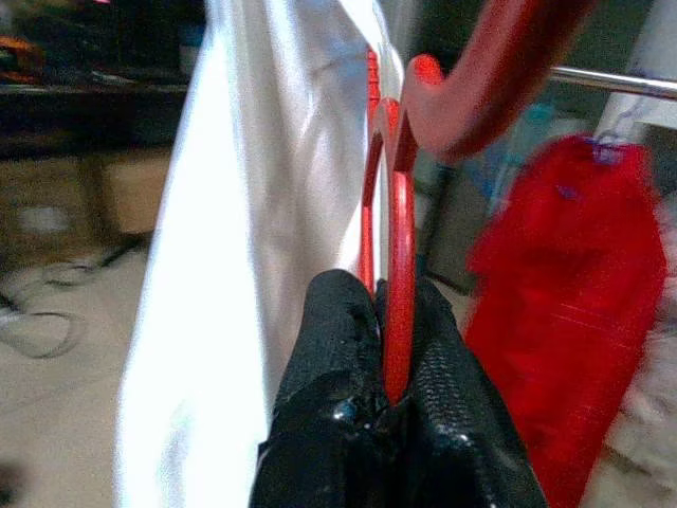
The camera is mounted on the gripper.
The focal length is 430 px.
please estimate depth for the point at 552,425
51.7 centimeters
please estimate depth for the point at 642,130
86.1 centimeters
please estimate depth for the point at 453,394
5.9 centimeters
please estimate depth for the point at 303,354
6.6 centimeters
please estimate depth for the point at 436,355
6.5 centimeters
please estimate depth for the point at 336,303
7.4 centimeters
